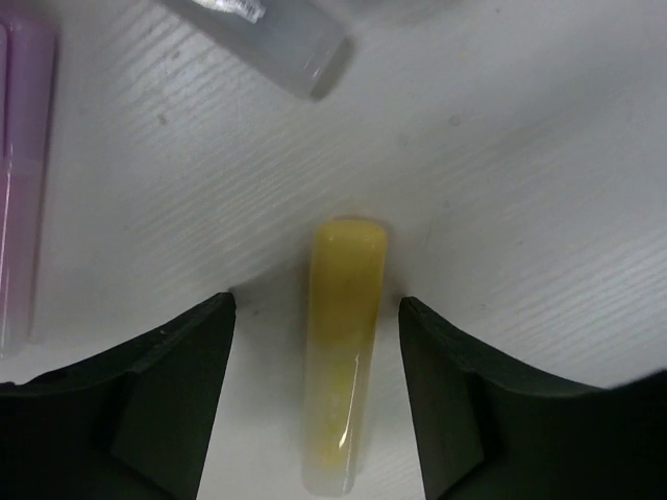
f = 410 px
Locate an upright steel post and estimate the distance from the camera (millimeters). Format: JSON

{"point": null, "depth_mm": null}

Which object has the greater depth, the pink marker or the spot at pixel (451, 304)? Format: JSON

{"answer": "spot at pixel (451, 304)"}

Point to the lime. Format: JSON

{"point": null}

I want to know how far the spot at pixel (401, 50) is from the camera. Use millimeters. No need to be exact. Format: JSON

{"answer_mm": 120}

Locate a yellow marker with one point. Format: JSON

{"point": [342, 354]}

